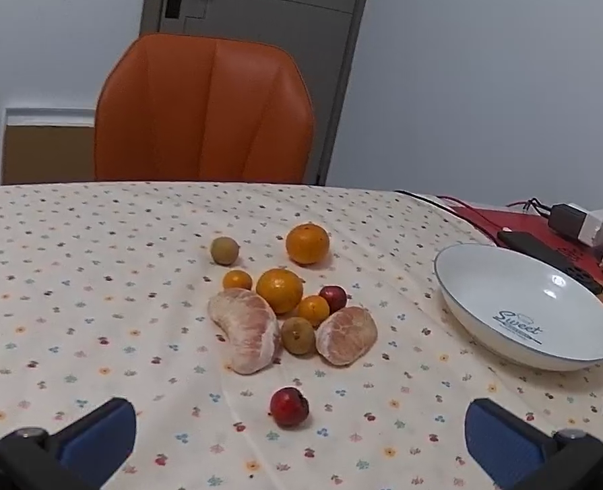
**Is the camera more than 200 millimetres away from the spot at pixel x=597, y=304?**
Yep

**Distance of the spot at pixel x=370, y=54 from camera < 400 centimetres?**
Yep

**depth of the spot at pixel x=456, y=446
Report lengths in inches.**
12.3

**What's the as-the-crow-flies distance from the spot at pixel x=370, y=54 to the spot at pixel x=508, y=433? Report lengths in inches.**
80.2

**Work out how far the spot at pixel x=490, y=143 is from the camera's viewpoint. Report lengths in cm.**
134.5

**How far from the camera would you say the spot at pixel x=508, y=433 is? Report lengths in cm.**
10.9

